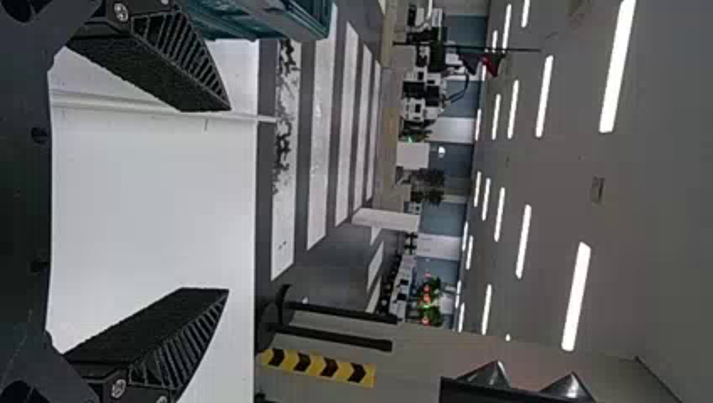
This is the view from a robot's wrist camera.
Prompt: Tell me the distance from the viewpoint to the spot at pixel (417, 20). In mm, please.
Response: 7634 mm

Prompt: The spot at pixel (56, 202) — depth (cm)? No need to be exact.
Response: 30 cm

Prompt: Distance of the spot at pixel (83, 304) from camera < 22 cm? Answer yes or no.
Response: No

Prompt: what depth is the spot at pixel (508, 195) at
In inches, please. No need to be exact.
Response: 305 in

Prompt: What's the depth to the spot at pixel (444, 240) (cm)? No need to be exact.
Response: 1442 cm

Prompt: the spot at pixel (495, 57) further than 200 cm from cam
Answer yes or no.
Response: Yes

